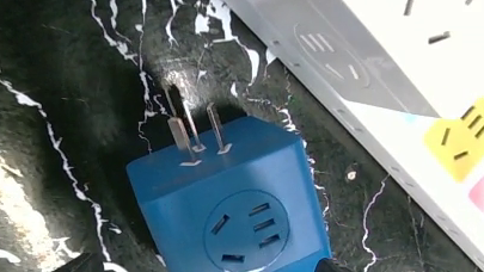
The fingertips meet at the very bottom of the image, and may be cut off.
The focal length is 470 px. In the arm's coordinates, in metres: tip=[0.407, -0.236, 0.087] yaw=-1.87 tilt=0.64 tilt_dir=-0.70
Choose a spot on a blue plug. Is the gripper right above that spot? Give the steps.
Blue plug: pixel (231, 209)
Going straight down, the gripper lands at: (201, 255)
Gap right in the picture ≈ 0.010 m
Gap up in the picture ≈ 0.016 m
Picture right, in the arm's axes = (cos(yaw), sin(yaw)) = (cos(-1.87), sin(-1.87)) = (-0.295, -0.956)
Picture up, in the arm's axes = (-sin(yaw), cos(yaw)) = (0.956, -0.295)
Move = gap right × picture right + gap up × picture up = 0.010 × (-0.295, -0.956) + 0.016 × (0.956, -0.295) = (0.012, -0.014) m
Target = tip + move = (0.407, -0.236) + (0.012, -0.014) = (0.419, -0.250) m
Length of the move = √(0.012² + (-0.014)²) = 0.018 m
Lined up (within 0.02 m)? 0.018 < 0.02, so yes
